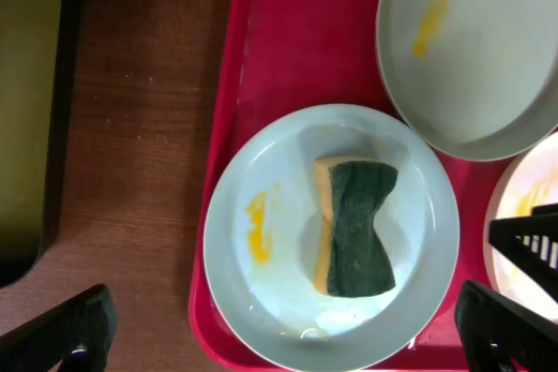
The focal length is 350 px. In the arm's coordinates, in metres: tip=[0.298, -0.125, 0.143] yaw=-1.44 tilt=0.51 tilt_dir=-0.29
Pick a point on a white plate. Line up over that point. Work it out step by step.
White plate: pixel (314, 332)
Spot straight below the gripper: (237, 228)
Error right in the picture ≈ 0.057 m
Error up in the picture ≈ -0.078 m
Picture right, in the arm's axes = (cos(yaw), sin(yaw)) = (cos(-1.44), sin(-1.44)) = (0.130, -0.991)
Picture up, in the arm's axes = (-sin(yaw), cos(yaw)) = (0.991, 0.130)
Move = error right × picture right + error up × picture up = 0.057 × (0.130, -0.991) + (-0.078) × (0.991, 0.130) = (-0.070, -0.067) m
New position = tip + move = (0.298, -0.125) + (-0.070, -0.067) = (0.228, -0.192) m
Length of the move = √((-0.070)² + (-0.067)²) = 0.097 m
Lined up to begin with (within 0.02 m)? 0.097 ≥ 0.02, so no
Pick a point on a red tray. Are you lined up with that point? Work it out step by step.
Red tray: pixel (300, 62)
Spot straight below the gripper: (237, 228)
Error right in the picture ≈ 0.043 m
Error up in the picture ≈ 0.119 m
Picture right, in the arm's axes = (cos(yaw), sin(yaw)) = (cos(-1.44), sin(-1.44)) = (0.130, -0.991)
Picture up, in the arm's axes = (-sin(yaw), cos(yaw)) = (0.991, 0.130)
Move = error right × picture right + error up × picture up = 0.043 × (0.130, -0.991) + 0.119 × (0.991, 0.130) = (0.124, -0.027) m
New position = tip + move = (0.298, -0.125) + (0.124, -0.027) = (0.422, -0.152) m
Length of the move = √(0.124² + (-0.027)²) = 0.127 m
Lined up (within 0.02 m)? 0.127 ≥ 0.02, so no
